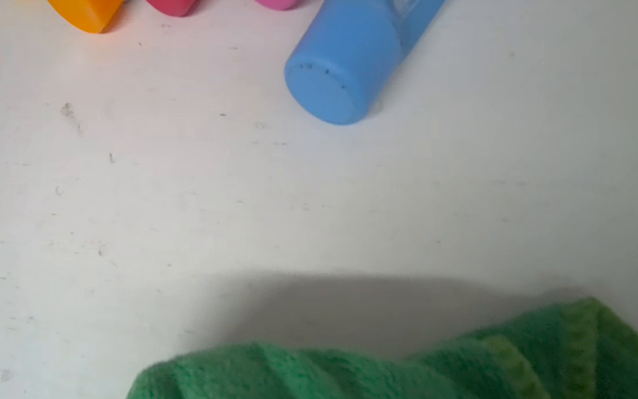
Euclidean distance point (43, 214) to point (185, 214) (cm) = 5.3
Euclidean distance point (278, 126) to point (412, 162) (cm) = 4.1
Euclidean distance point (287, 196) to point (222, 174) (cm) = 2.2
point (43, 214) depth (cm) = 11.8
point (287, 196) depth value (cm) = 12.0
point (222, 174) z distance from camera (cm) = 12.2
